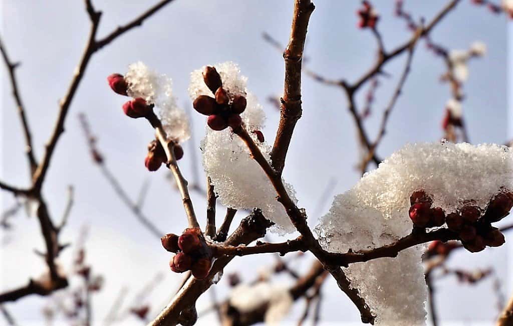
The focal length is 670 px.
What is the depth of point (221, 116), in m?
0.13
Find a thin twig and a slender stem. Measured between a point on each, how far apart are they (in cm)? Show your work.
Thin twig: at (210, 210), depth: about 15.6 cm
Slender stem: at (174, 169), depth: about 16.7 cm
Offset across the image: about 1.4 cm
Depth offset = 16.7 - 15.6 = 1.1 cm
Straight-line distance = sqrt(offset across the image^2 + depth offset^2) = sqrt(1.4^2 + 1.1^2) = 1.8 cm
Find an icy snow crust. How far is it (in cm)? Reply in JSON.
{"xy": [236, 154], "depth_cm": 14.5}
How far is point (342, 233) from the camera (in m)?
0.14
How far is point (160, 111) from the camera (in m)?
0.18
